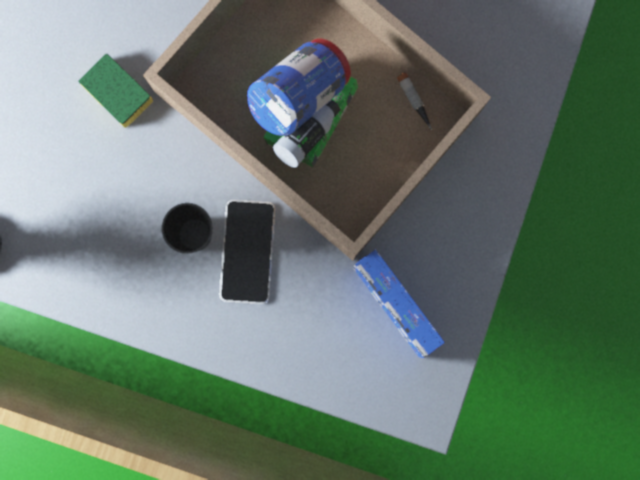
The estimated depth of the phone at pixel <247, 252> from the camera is 6.1 feet.
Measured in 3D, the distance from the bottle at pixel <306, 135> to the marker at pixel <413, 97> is 0.7 feet.
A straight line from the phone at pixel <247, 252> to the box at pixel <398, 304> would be 0.8 feet long.
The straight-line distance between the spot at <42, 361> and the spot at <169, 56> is 3.1 feet.
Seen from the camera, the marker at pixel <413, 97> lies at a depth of 6.1 feet.
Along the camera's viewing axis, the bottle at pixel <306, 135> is 5.7 feet out.
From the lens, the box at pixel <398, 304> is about 5.8 feet away.
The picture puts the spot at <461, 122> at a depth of 5.8 feet.
